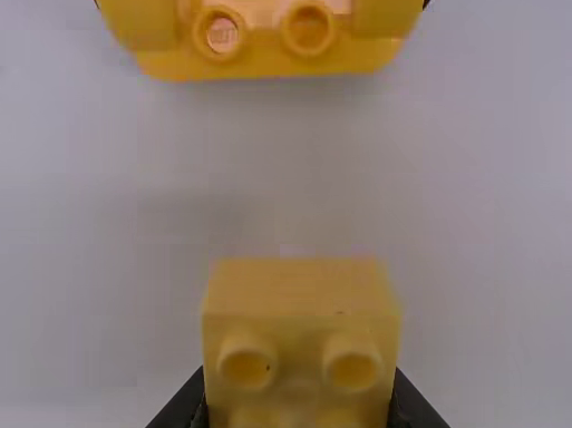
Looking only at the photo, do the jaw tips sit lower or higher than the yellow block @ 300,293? Lower
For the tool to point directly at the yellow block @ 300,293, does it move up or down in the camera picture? Up
